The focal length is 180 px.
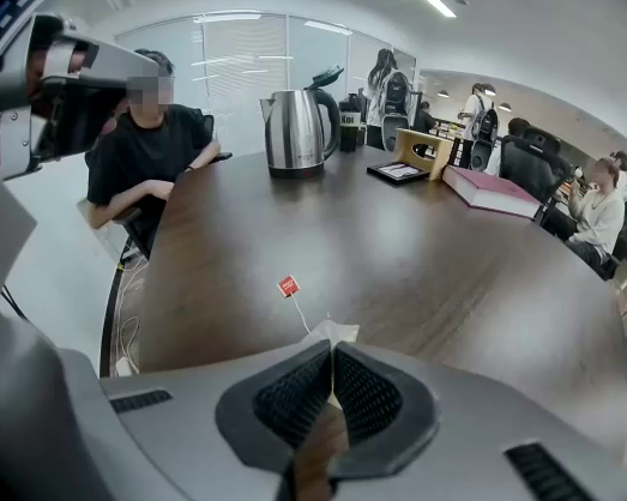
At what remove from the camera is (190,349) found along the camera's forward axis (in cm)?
14.4

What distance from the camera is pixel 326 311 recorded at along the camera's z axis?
16.8 cm

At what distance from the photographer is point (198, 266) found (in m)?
0.226

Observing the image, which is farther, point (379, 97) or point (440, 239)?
point (379, 97)

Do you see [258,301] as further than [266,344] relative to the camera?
Yes

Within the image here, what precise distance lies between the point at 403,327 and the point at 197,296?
8.71 inches

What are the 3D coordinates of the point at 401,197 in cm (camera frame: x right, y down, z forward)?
(18.4, -11.5, 34.9)

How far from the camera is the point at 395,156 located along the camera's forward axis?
0.540 m

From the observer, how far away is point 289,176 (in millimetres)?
440

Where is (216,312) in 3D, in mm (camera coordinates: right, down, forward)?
(-102, 63, 174)

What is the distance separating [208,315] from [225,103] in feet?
9.388

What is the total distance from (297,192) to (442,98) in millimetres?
5351

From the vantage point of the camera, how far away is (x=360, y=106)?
0.542m

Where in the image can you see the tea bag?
(335,333)

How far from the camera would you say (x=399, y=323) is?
15.1cm

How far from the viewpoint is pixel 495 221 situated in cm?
27.8

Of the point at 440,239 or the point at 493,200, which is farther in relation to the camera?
the point at 493,200

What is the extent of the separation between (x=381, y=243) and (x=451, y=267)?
10.0 cm
